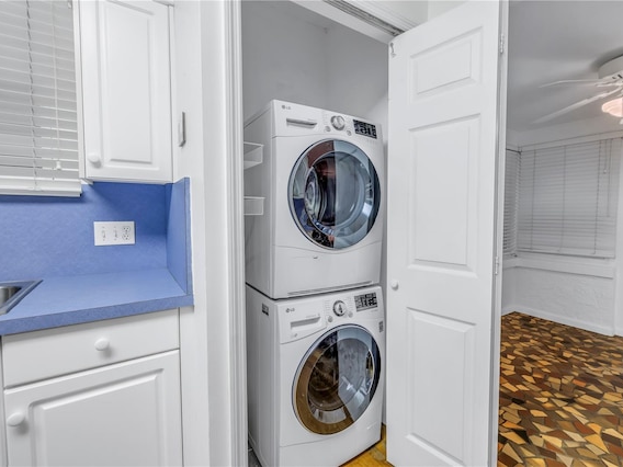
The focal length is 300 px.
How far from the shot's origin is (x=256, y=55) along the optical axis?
2.05 m

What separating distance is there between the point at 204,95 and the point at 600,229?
4.05m

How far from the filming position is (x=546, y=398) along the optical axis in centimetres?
206

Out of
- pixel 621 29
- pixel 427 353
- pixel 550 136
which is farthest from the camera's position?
pixel 550 136

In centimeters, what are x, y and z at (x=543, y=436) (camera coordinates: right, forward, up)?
(134, 168, -117)

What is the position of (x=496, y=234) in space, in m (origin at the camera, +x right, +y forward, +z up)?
(0.70, 1.10, 0.00)

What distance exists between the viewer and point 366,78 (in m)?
1.90

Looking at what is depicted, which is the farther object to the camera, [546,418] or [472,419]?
[546,418]

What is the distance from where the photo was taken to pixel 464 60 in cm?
114

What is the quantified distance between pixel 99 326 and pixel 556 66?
3.18m

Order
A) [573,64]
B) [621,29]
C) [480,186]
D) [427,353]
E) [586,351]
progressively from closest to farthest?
[480,186], [427,353], [621,29], [573,64], [586,351]

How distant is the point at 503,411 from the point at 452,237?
60.5 inches

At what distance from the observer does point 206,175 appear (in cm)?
93

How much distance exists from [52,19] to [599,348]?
4.67 m

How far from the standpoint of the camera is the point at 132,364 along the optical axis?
106 centimetres

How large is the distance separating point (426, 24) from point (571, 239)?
339 cm

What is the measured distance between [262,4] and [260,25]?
0.47ft

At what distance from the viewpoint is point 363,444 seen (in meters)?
1.57

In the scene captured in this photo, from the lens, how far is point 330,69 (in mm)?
2289

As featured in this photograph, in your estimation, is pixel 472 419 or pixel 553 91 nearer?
pixel 472 419

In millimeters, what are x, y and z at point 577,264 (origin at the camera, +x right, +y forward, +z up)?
(3002, 3271, -352)

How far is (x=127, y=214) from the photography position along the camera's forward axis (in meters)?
1.60

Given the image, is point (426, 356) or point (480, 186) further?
point (426, 356)
